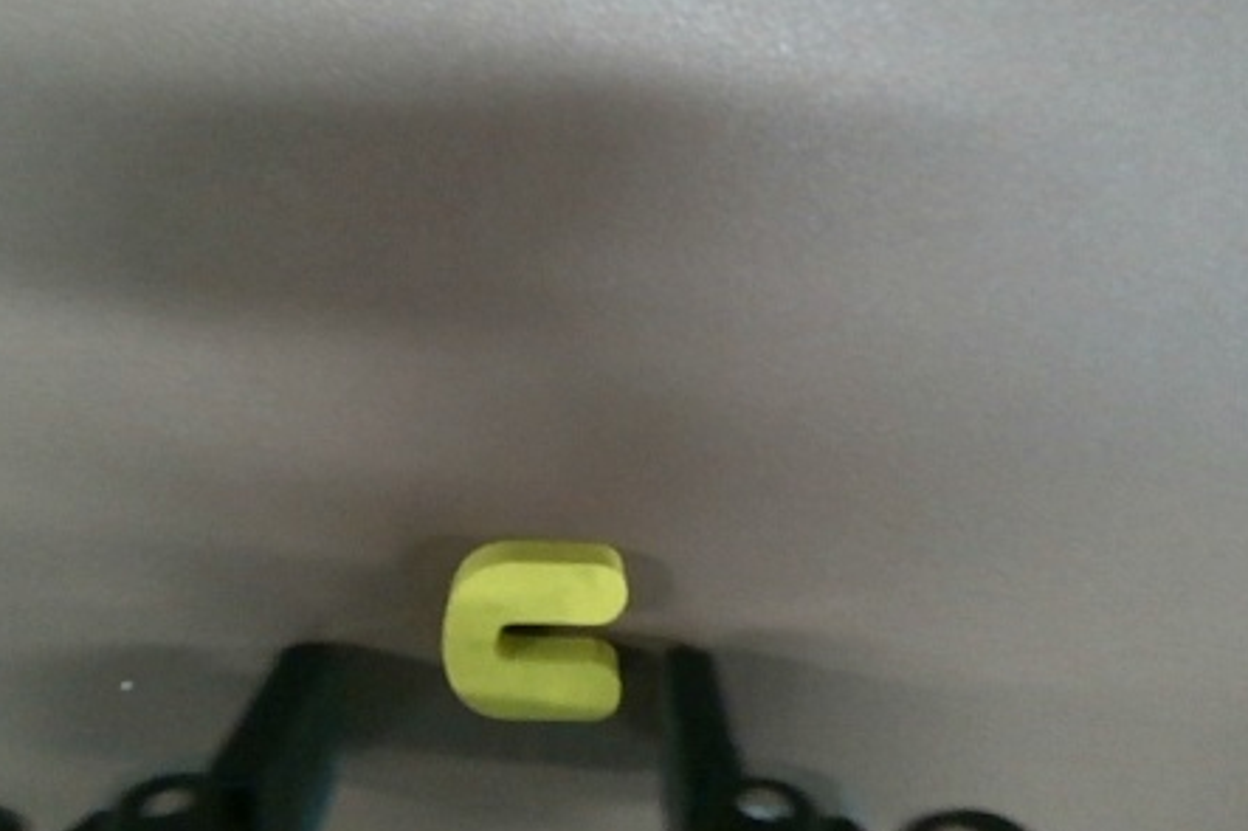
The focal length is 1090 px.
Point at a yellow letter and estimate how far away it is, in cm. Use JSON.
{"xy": [545, 677], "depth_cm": 14.7}
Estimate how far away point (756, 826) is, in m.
0.112
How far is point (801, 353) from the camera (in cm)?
14.6
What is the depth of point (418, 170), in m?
0.140
